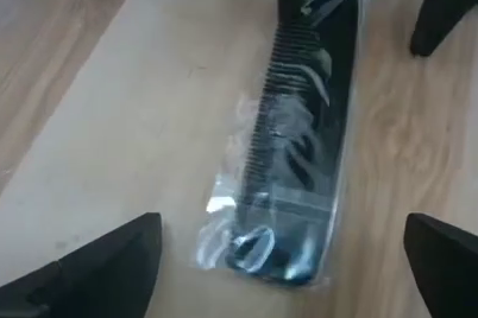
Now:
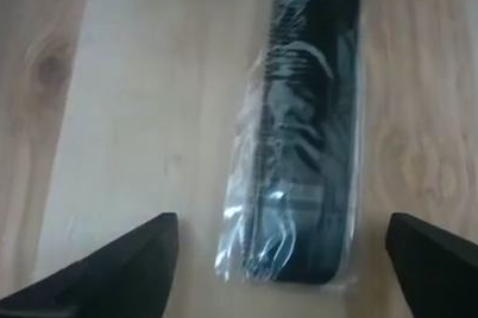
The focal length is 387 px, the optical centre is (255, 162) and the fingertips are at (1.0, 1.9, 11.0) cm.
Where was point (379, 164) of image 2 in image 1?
[369, 128]
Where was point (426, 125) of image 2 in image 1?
[418, 109]
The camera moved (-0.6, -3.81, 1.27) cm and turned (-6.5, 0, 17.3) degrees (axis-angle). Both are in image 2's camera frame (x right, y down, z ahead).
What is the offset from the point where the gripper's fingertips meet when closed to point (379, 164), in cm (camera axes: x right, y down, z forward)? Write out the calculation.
Same point in image 1: (369, 128)
Lens distortion: small
With the camera's turn undone = (369, 128) rotated by (6.5, 0, -17.3) degrees = (349, 50)
Disparity in y = 50 − 164 = -114 px
Pixels from centre = 50 − 162 = -112 px
Depth = (focal length × move down − pixels from centre × move ahead) / disparity = (387 × (-3.81) − (-112) × 1.27) / (-114) = (-1474.47 − (-142.24)) / (-114) = -1332.23 / (-114) = 11.7 cm
Right of the camera = (x − centre x) × depth / focal length = (379 − 255) × 11.7 / 387 = 3.7 cm
Down from the camera = (y − centre y) × depth / focal length = (164 − 162) × 11.7 / 387 = 0.1 cm
Offset = (right, down, depth) − fingertips = (3.7, 0.1, 11.7) − (1.0, 1.9, 11.0) = (2.7, -1.8, 0.7) cm
Is that point where the fingertips would close? maybe
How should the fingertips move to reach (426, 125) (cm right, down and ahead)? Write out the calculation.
Same point in image 1: (418, 109)
Lens distortion: small
With the camera's turn undone = (418, 109) rotated by (6.5, 0, -17.3) degrees = (392, 16)
Disparity in y = 16 − 125 = -109 px
Pixels from centre = 16 − 162 = -146 px
Depth = (focal length × move down − pixels from centre × move ahead) / disparity = (387 × (-3.81) − (-146) × 1.27) / (-109) = (-1474.47 − (-185.42)) / (-109) = -1289.05 / (-109) = 11.8 cm
Right of the camera = (x − centre x) × depth / focal length = (426 − 255) × 11.8 / 387 = 5.2 cm
Down from the camera = (y − centre y) × depth / focal length = (125 − 162) × 11.8 / 387 = -1.1 cm
Offset = (right, down, depth) − fingertips = (5.2, -1.1, 11.8) − (1.0, 1.9, 11.0) = (4.2, -3.0, 0.8) cm
Is that point where the fingertips would close? no
